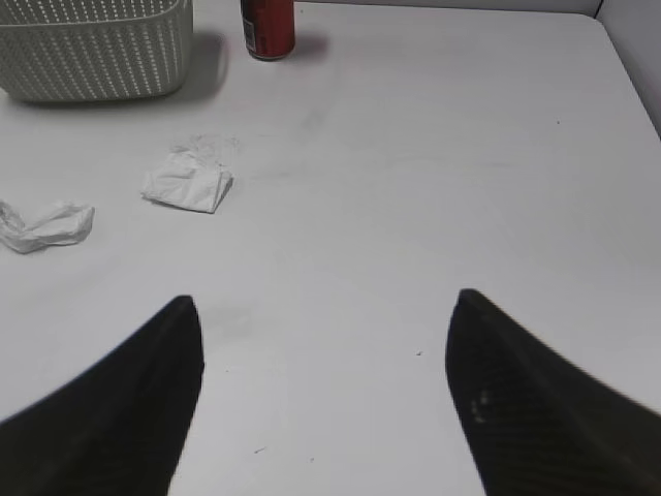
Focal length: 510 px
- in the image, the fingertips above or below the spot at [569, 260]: below
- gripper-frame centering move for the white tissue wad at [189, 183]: 4 inches left; 3 inches down
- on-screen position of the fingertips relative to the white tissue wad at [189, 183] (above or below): below
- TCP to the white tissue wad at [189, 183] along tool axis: 12 inches
